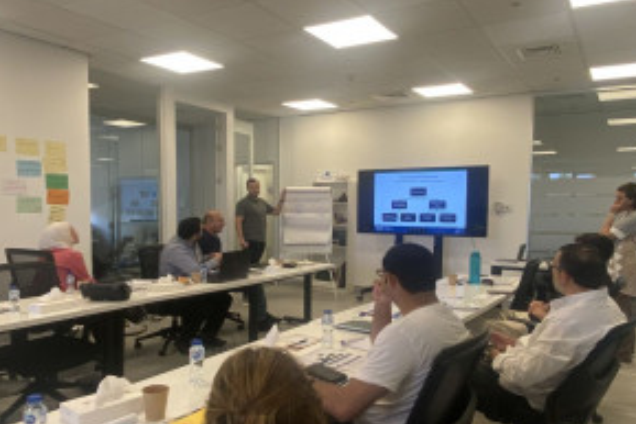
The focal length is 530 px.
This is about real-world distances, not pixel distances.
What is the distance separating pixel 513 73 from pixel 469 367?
500 cm

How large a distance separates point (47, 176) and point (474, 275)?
4.05 meters

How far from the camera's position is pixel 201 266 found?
4775 mm

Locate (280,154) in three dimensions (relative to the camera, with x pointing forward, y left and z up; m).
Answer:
(8.94, 0.64, 0.94)

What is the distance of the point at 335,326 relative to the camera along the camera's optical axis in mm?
2880

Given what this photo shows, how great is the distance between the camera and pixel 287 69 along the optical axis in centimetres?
583

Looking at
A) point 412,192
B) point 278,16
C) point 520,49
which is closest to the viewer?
point 278,16

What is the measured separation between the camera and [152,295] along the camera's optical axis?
3.80 metres

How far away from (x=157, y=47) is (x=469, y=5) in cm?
283

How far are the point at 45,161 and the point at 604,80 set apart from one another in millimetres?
6189

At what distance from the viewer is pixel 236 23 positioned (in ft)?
14.3

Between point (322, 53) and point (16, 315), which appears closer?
point (16, 315)

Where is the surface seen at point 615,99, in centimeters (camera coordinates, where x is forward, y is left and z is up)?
(778, -427, 159)

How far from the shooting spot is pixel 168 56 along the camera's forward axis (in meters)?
5.35

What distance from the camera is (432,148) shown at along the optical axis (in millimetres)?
7689

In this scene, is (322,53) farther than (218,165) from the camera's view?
No

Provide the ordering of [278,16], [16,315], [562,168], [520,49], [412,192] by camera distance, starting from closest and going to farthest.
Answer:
[16,315] → [278,16] → [520,49] → [412,192] → [562,168]

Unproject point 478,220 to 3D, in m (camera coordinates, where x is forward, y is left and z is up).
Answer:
(7.08, -2.14, -0.14)

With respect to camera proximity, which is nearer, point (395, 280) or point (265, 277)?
point (395, 280)

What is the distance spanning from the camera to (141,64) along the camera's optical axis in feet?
18.6

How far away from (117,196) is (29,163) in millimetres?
3547

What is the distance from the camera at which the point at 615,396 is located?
3.84 meters

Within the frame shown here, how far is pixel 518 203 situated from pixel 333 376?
5844 millimetres
